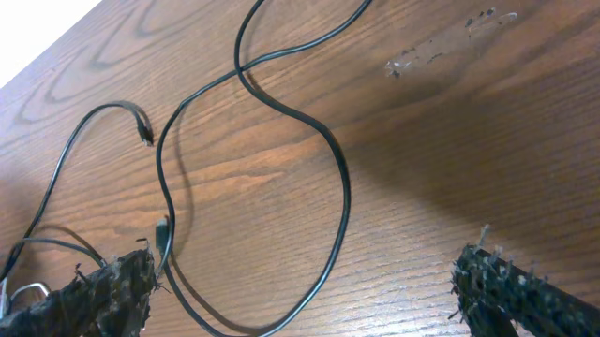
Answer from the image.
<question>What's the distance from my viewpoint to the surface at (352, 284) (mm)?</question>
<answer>197 mm</answer>
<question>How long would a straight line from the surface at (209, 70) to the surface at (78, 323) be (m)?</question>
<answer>0.271 m</answer>
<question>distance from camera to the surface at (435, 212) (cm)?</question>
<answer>18.3 cm</answer>
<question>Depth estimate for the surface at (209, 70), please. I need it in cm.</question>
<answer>29.9 cm</answer>
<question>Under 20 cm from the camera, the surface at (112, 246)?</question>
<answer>no</answer>
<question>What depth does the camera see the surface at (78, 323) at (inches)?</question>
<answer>2.5 in</answer>
